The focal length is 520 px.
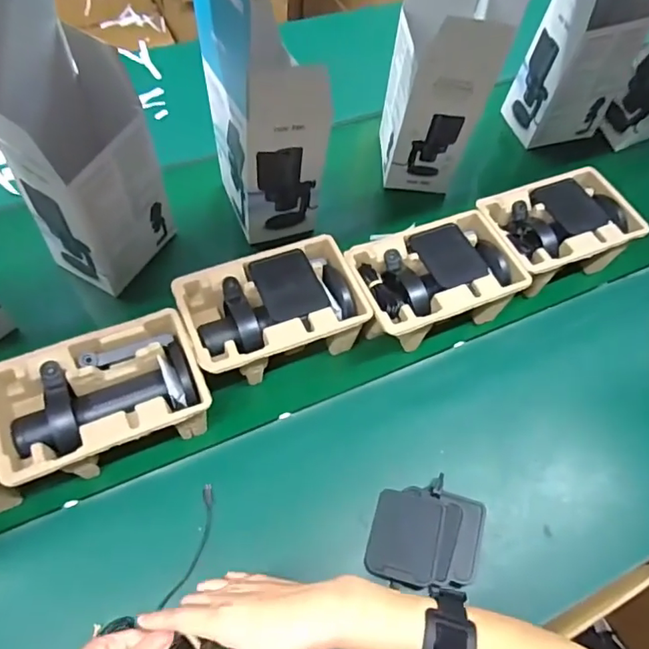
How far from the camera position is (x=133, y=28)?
1595mm

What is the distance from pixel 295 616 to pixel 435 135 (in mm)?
728

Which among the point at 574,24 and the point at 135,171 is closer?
the point at 135,171

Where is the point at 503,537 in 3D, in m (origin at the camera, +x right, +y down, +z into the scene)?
(0.216, 0.257, 0.624)

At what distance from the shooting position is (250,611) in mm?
346

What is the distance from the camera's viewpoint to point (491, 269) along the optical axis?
734 mm

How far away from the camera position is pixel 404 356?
765 mm

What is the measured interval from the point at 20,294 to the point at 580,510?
877 millimetres

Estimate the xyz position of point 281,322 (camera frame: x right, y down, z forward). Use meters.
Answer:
(-0.055, -0.002, 0.660)

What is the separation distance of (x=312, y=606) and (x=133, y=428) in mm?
302

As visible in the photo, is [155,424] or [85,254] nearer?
[155,424]

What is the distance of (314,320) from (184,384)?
0.177 metres

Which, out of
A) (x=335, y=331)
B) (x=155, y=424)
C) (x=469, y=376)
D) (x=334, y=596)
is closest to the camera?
(x=334, y=596)

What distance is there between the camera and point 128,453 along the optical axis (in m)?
0.644

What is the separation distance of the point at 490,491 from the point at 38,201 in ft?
2.209

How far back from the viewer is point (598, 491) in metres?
0.683

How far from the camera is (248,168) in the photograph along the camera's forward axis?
72.1 cm

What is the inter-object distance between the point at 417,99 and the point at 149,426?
0.599 meters

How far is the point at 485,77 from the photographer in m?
0.758

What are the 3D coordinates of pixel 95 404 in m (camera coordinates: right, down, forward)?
(-0.266, 0.094, 0.597)

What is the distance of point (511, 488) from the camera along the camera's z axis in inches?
25.86

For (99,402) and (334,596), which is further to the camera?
(99,402)

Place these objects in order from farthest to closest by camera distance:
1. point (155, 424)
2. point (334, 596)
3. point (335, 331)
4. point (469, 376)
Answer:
1. point (469, 376)
2. point (335, 331)
3. point (155, 424)
4. point (334, 596)
